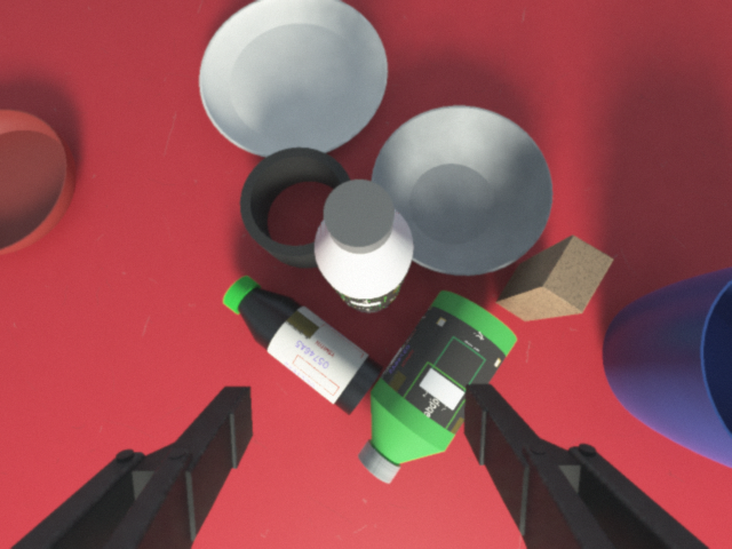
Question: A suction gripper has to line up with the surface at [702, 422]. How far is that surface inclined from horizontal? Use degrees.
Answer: 89

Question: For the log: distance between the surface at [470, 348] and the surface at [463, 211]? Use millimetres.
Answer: 137

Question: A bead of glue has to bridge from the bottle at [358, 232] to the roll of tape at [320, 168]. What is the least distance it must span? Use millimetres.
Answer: 7

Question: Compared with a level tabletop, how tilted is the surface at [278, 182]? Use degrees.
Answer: 90

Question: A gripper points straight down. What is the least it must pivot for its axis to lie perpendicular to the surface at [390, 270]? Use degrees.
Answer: 67

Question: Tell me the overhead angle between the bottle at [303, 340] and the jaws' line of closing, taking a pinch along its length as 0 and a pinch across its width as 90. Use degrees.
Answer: 37

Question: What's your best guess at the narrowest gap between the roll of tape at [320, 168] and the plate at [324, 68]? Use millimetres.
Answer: 8

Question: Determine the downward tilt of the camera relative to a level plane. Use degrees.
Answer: 79

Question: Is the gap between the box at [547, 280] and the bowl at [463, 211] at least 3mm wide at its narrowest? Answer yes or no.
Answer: Yes.

